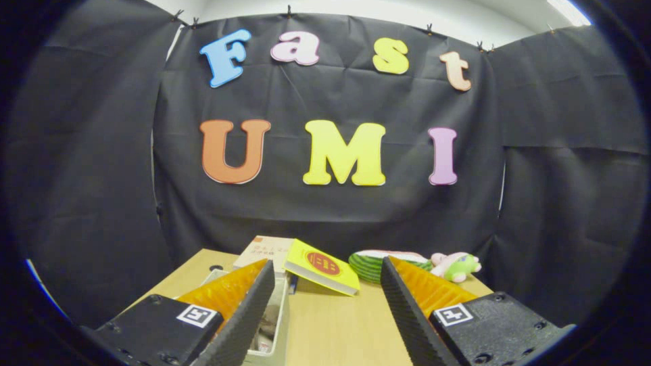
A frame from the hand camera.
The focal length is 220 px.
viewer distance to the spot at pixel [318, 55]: 85cm
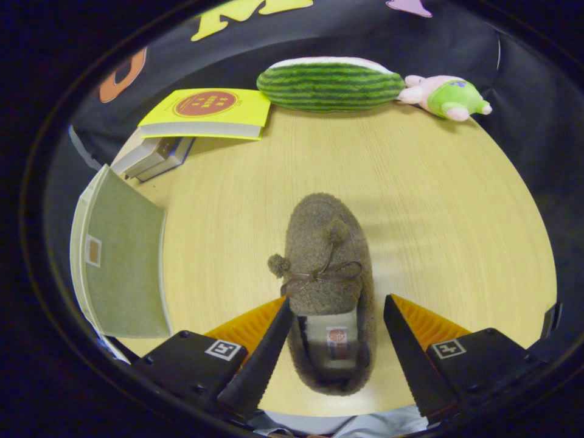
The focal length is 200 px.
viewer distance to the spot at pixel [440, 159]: 24cm
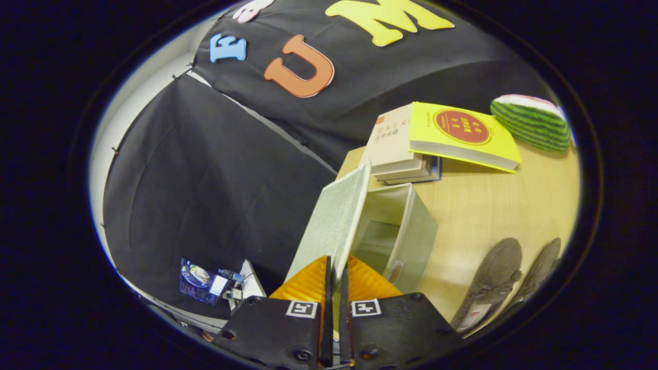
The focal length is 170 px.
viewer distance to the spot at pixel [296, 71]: 50cm
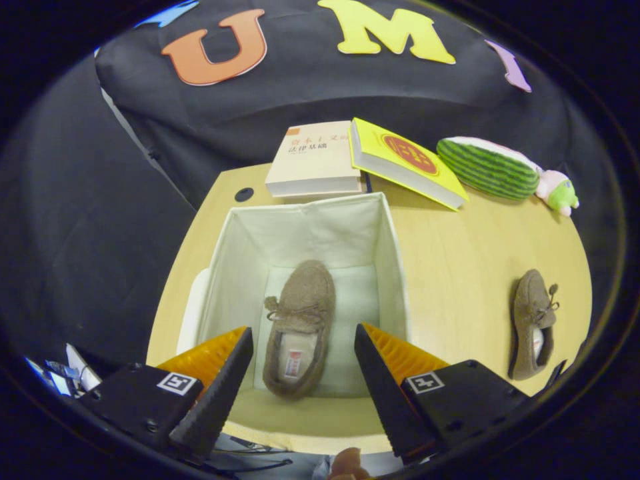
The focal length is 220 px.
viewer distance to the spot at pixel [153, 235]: 66cm
